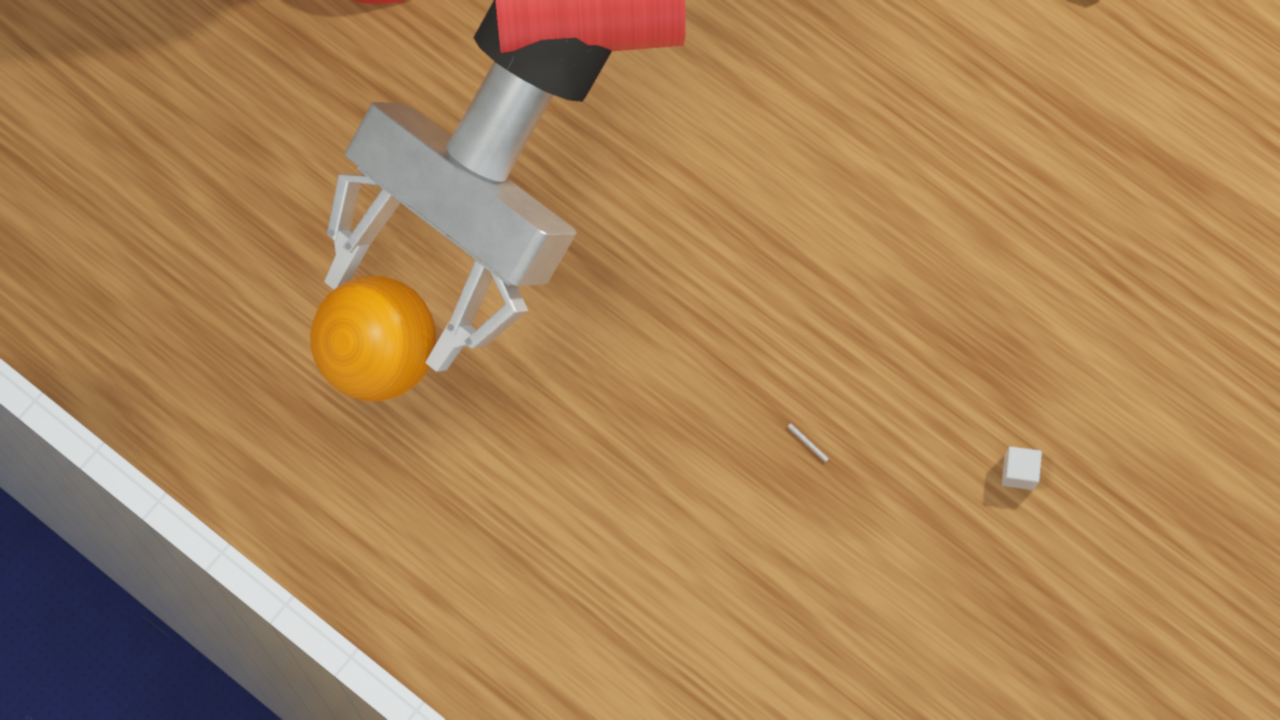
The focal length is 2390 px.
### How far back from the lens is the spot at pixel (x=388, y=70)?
around 1.80 metres

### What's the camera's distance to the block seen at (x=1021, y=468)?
around 1.68 metres

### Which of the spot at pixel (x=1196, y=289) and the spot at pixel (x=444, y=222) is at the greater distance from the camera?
the spot at pixel (x=1196, y=289)

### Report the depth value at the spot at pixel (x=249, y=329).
around 1.74 metres

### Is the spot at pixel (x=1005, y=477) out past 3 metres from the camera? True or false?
false

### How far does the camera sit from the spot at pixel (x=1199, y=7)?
around 1.82 metres

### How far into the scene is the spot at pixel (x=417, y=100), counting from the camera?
around 1.79 metres

